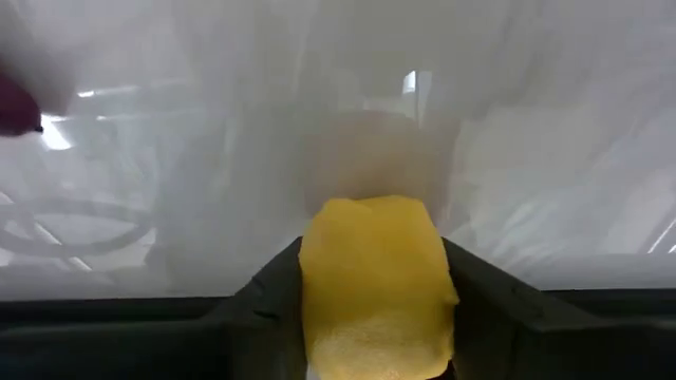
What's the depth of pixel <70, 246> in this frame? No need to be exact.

Estimated at 13 centimetres.

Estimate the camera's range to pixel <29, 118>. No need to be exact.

It's about 9 centimetres away.

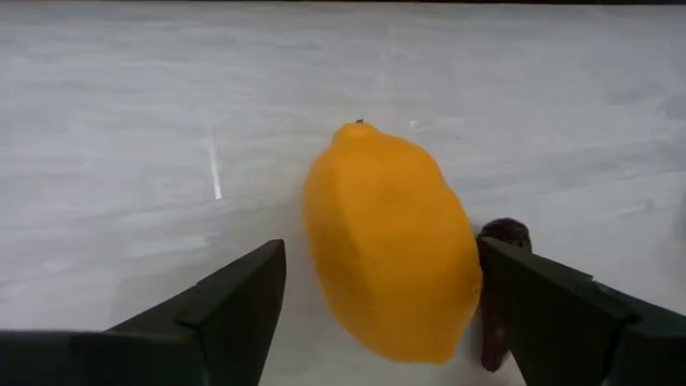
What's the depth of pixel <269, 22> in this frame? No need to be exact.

Estimated at 14 centimetres.

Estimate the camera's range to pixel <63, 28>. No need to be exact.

It's about 12 centimetres away.

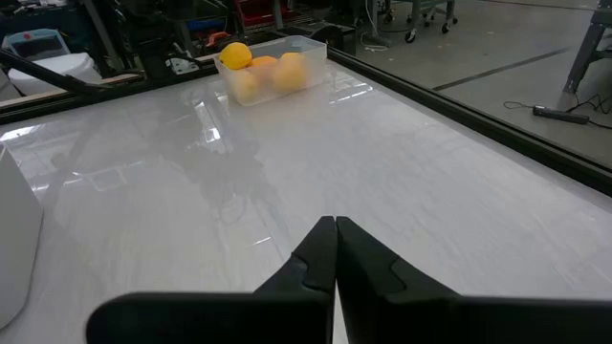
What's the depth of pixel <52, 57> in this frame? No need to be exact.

Estimated at 222 centimetres.

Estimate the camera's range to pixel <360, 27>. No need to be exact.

It's about 363 centimetres away.

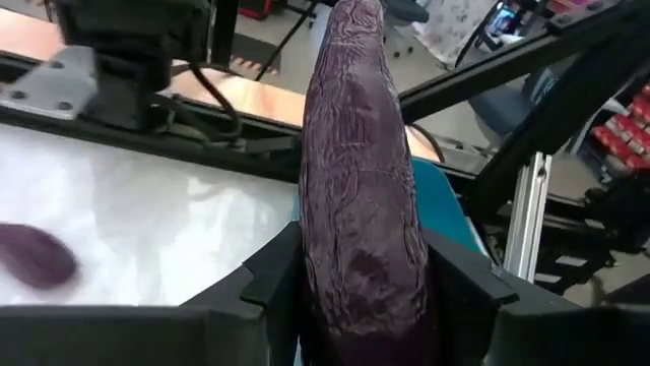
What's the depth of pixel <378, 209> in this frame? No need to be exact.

Estimated at 8 centimetres.

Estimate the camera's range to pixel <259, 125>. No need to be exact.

It's about 33 centimetres away.

